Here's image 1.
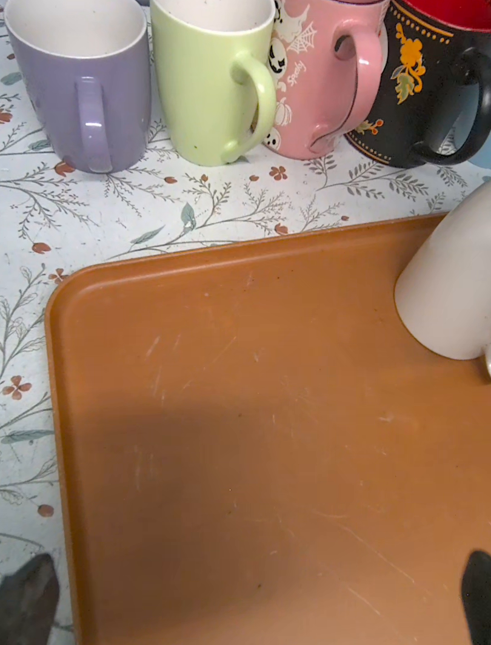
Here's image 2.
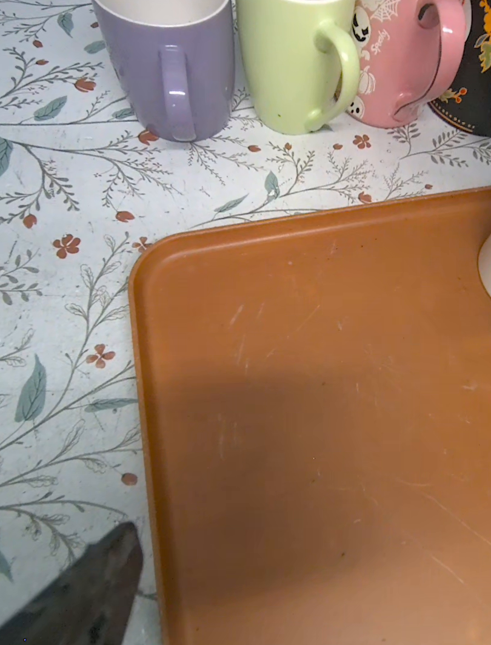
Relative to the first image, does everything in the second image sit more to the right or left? right
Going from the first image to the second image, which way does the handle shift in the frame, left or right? right
